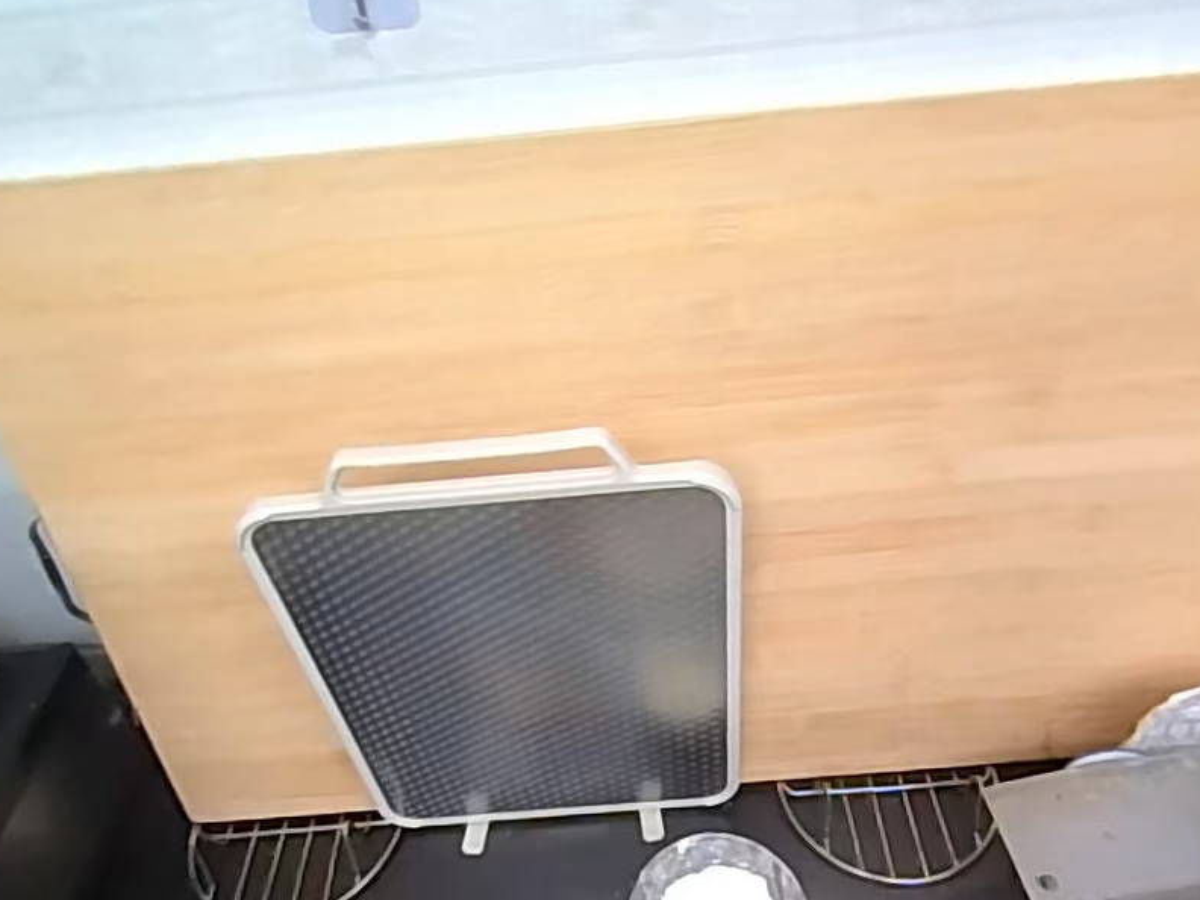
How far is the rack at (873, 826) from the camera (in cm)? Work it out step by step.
Opposite edges: (777, 797), (997, 779)
Physical size ≈ 17.3 cm
Apparent size = √((997 - 777)² + (797 - 779)²) = 221 px
Focal length ≈ 870 px
Depth = focal length · physical size / apparent size = 870 · 17.3 / 221 = 68.1 cm
